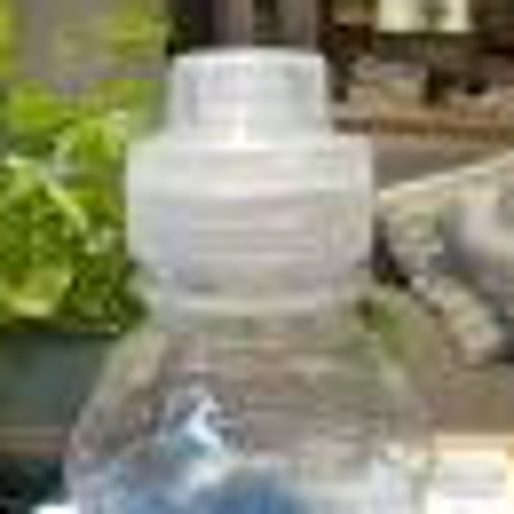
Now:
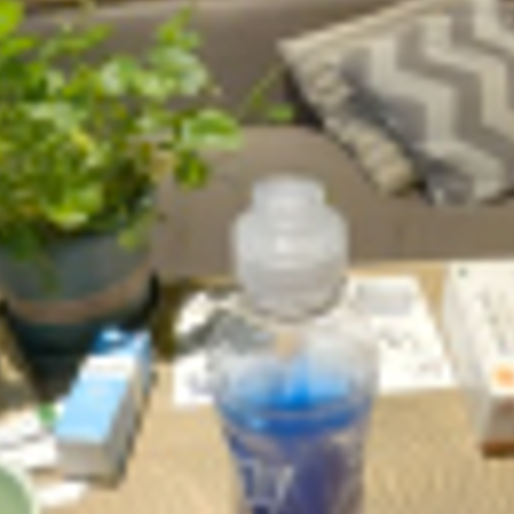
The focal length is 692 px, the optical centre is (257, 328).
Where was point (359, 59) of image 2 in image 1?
[454, 211]
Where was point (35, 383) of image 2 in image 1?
out of view
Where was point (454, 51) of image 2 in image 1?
out of view
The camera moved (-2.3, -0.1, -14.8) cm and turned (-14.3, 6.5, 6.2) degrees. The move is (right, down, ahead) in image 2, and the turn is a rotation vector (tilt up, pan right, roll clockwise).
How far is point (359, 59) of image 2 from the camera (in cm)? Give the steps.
Match in image 1: (454, 211)
Lens distortion: too large to triangulate
Estimated depth ≈ 125.9 cm
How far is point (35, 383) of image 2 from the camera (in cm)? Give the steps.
Match in image 1: out of view, so can't triangulate
Estimated depth ≈ 51.8 cm
